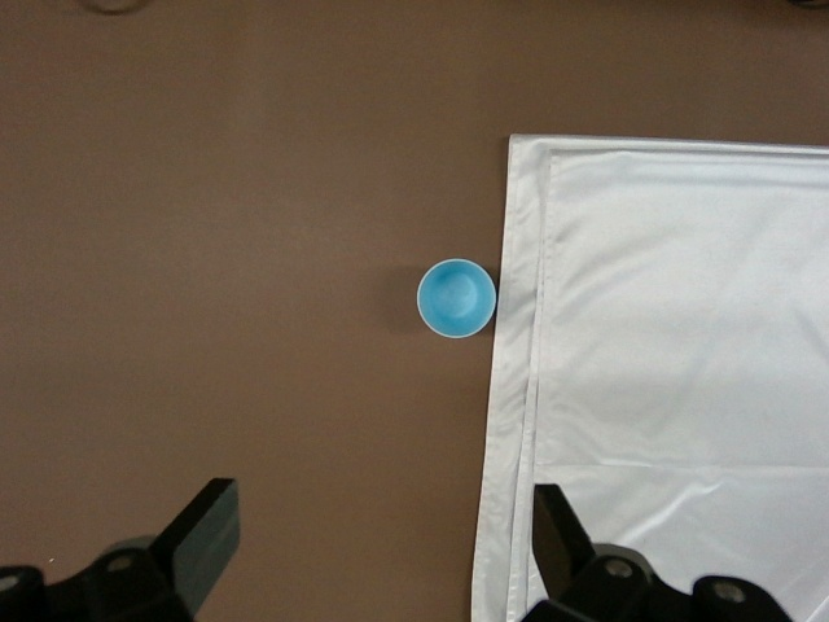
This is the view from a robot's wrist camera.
Q1. How far the fingers are from the blue cup? Roughly is fine.
A1. Approx. 16 inches

